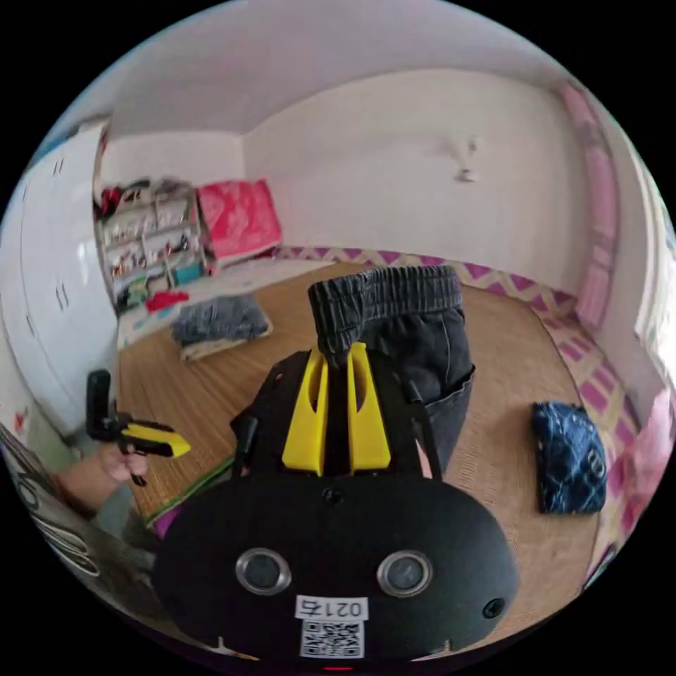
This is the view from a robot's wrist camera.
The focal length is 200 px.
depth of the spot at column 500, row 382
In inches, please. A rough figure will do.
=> 27 in
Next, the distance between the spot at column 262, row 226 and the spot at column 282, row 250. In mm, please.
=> 545 mm
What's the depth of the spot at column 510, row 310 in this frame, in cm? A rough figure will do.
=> 134 cm
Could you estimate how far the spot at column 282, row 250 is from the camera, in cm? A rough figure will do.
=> 315 cm
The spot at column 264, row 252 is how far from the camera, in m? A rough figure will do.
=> 3.08 m
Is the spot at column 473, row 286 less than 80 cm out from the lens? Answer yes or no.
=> no
